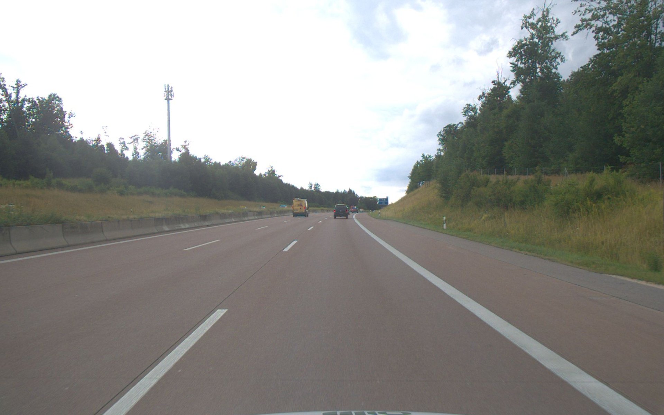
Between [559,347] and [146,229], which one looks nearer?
[559,347]

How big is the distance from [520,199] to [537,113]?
34297 millimetres

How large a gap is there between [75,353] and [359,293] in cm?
521

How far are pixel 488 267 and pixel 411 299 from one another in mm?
5814

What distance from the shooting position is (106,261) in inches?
598

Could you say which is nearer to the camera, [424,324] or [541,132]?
[424,324]

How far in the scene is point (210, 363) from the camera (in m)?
5.47

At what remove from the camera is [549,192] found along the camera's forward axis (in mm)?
31878

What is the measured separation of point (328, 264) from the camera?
591 inches

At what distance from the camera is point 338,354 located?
5865 mm

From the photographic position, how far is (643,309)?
8622mm

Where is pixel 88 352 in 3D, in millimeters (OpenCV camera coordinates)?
(-2608, 1479, 5835)

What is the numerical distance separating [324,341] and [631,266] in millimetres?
10634

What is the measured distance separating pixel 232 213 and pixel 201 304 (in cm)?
4591

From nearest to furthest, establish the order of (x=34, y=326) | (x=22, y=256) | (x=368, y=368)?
(x=368, y=368) < (x=34, y=326) < (x=22, y=256)

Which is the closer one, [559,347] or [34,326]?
[559,347]

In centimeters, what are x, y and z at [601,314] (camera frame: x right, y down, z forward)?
(382, 153, 808)

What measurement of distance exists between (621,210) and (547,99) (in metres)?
54.4

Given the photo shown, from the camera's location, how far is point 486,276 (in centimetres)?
1247

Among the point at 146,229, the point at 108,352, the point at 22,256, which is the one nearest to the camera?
the point at 108,352

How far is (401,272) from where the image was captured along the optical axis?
13.1 metres

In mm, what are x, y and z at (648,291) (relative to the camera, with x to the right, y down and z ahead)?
(5874, 1568, 10551)

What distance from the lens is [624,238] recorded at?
19.8 meters
